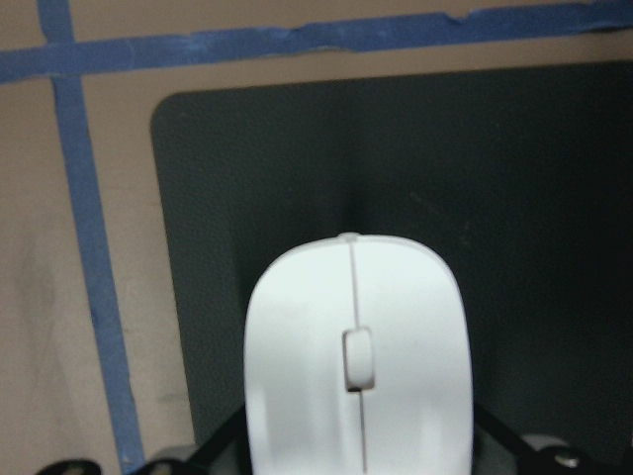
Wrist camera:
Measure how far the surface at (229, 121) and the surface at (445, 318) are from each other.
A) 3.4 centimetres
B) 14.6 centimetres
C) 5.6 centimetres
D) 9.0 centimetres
D
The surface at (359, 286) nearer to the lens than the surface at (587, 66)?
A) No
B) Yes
B
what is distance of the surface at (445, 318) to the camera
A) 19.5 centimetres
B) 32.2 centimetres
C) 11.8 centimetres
C
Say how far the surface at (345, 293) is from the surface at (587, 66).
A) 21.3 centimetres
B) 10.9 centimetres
B
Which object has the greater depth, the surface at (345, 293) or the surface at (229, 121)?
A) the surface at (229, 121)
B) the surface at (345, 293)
A
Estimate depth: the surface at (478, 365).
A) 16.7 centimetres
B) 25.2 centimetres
A
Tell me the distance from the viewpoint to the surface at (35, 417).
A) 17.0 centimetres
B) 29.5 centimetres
A
